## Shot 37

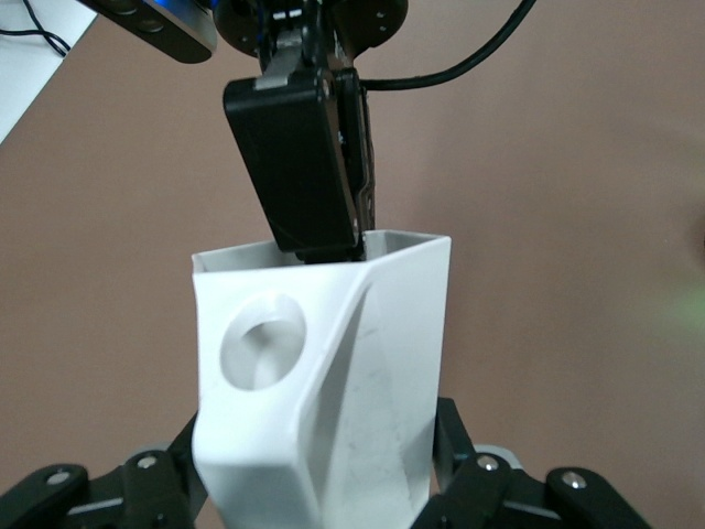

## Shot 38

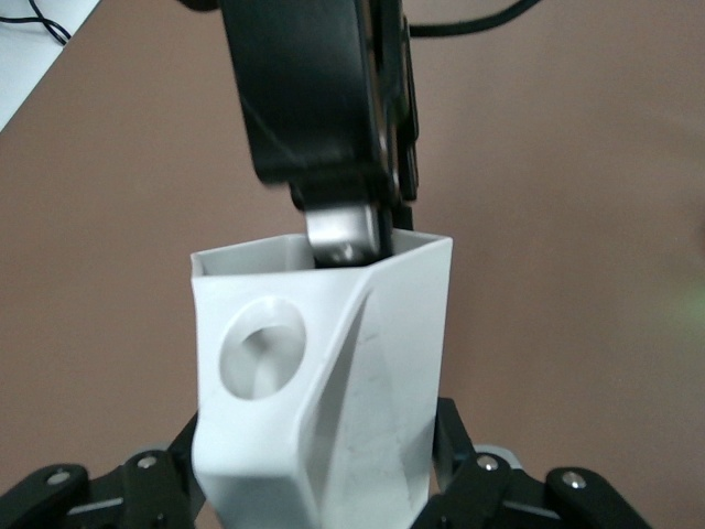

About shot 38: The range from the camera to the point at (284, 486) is 0.10 m.
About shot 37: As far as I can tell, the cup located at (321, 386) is 0.11 m from the camera.
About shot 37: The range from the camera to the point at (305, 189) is 0.15 m.
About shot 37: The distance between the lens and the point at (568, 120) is 0.59 m.
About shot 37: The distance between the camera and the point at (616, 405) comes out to 0.49 m.
